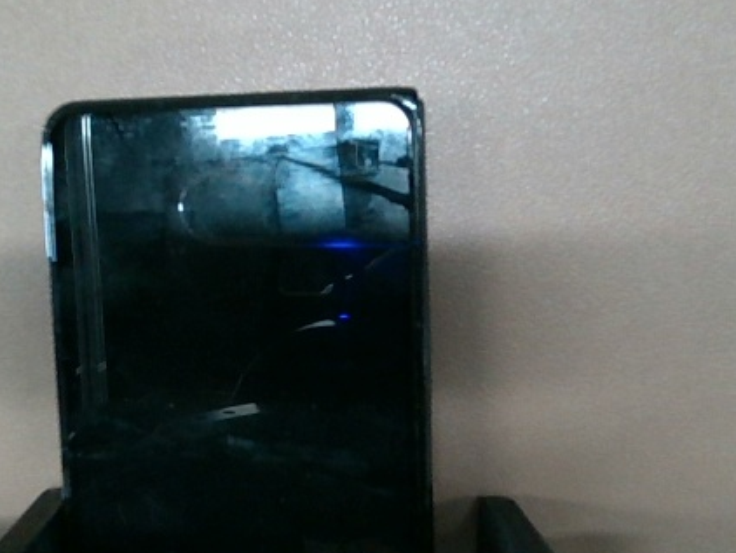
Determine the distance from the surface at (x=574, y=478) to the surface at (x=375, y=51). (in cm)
Roughly 9.4 cm in a straight line.

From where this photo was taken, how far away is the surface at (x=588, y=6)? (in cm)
It's roughly 12.8 cm from the lens.

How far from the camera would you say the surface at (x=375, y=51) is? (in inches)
Maybe 5.1 in.

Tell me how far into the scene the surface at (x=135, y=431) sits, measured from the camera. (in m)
Depth: 0.122 m.

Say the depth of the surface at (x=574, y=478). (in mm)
141 mm or so.

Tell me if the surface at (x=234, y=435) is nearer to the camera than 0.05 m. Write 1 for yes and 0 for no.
0

